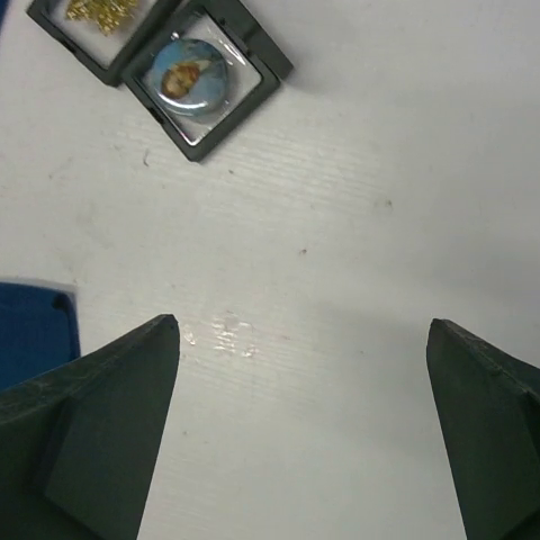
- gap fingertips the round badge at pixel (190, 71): 19cm
